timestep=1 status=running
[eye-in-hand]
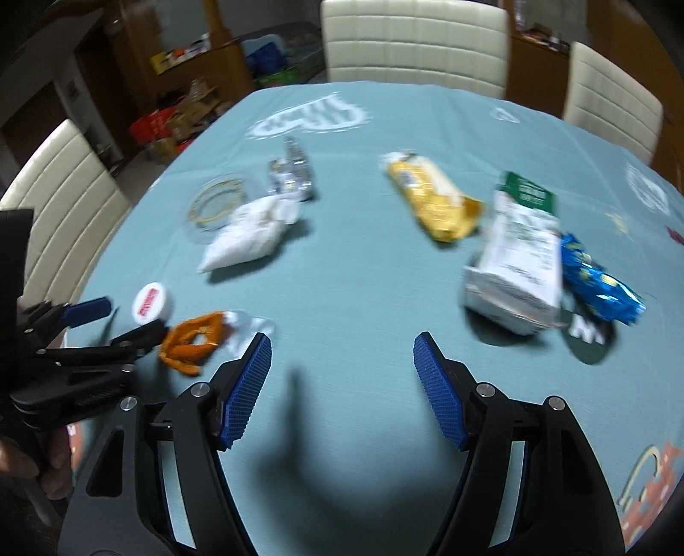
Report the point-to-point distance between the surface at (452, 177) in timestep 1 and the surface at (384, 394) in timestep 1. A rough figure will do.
About 8 in apart.
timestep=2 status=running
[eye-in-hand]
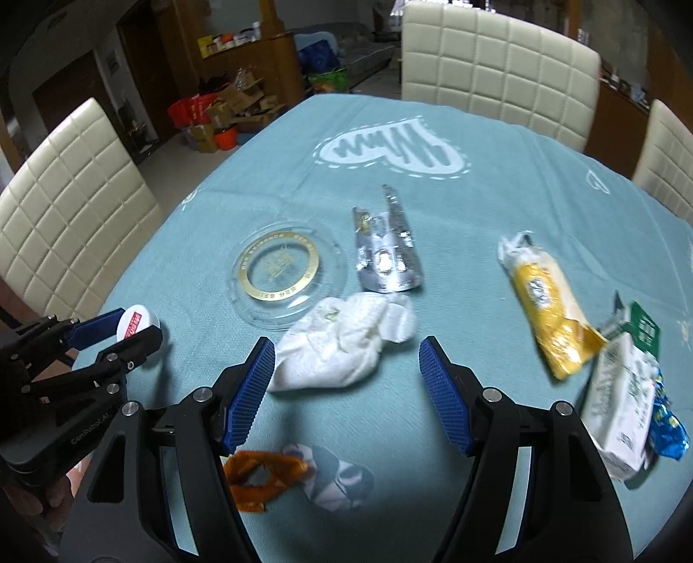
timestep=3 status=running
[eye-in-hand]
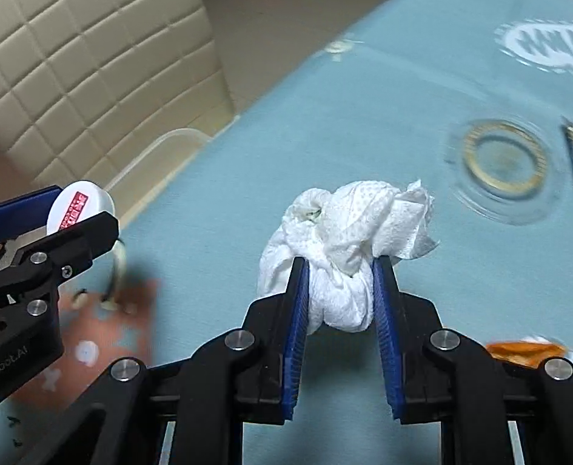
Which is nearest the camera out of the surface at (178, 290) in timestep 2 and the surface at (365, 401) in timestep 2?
The surface at (365, 401) in timestep 2 is nearer.
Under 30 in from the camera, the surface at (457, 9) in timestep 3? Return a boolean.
true
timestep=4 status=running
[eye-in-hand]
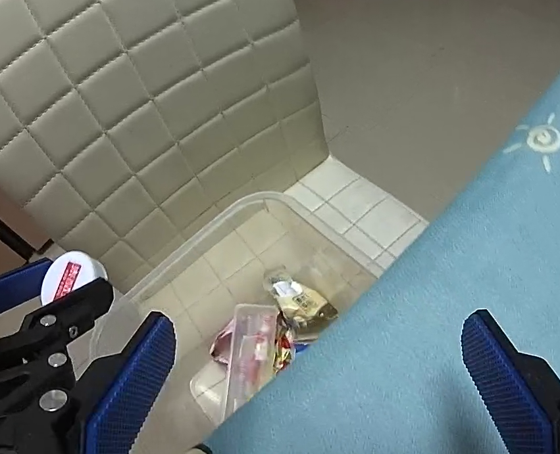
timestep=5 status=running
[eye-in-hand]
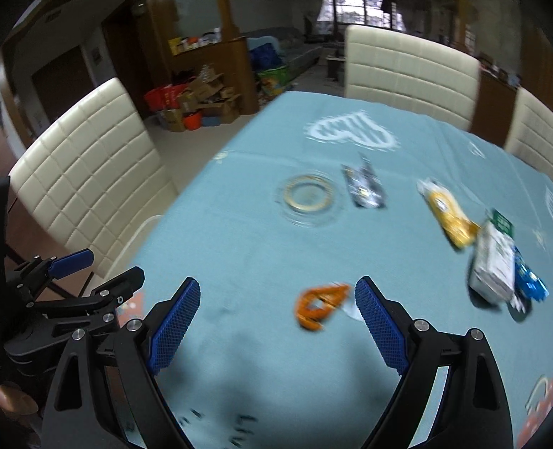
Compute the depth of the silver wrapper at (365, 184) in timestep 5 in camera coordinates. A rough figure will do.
About 10 in from the camera.
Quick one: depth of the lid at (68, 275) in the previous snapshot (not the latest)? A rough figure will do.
Estimated at 7 in.
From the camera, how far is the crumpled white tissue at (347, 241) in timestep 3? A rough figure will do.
5 in.
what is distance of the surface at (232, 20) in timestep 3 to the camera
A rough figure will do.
Somewhere near 71 in.
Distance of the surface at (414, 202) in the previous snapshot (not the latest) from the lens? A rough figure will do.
The depth is 43 in.
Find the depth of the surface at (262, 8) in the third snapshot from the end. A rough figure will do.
Around 72 in.
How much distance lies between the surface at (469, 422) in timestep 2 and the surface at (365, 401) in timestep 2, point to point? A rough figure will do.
I'd say 3 in.
